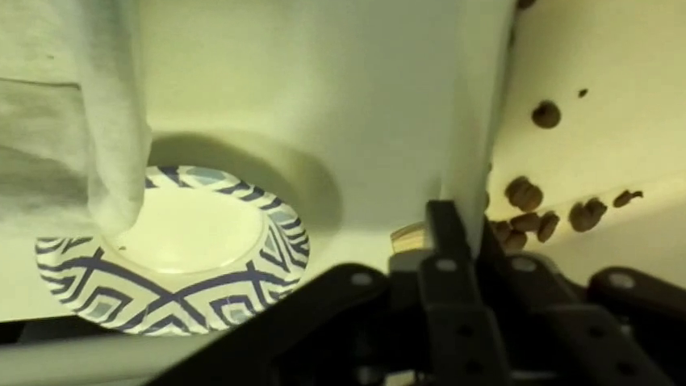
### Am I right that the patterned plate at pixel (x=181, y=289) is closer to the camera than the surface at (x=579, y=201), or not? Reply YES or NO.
NO

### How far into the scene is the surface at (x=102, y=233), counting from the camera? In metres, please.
~0.25 metres

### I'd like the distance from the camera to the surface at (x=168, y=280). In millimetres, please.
~399 millimetres

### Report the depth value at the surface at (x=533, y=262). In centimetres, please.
~13 centimetres

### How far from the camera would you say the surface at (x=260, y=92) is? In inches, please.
~12 inches

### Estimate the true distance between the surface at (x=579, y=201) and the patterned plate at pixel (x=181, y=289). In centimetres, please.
~28 centimetres

